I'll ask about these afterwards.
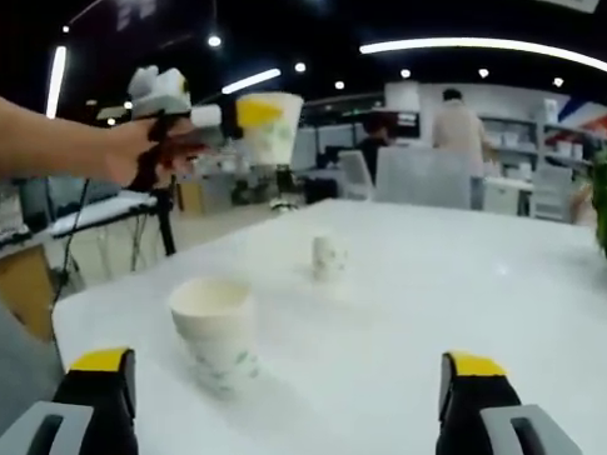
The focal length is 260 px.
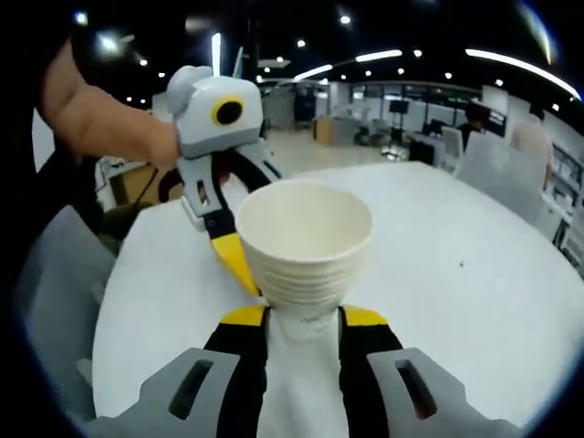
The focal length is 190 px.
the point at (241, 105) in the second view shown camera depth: 0.13 metres
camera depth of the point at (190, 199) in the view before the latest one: 5.24 metres
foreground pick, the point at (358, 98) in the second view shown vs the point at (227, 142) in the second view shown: The point at (227, 142) in the second view shown
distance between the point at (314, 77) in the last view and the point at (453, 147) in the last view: 5.25 metres
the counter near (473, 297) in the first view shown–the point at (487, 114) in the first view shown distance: 4.94 metres
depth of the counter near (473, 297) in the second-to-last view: 0.35 metres
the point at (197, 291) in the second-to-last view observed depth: 0.22 metres
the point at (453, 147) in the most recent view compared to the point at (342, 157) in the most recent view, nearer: The point at (453, 147) in the most recent view
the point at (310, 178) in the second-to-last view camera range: 5.03 metres
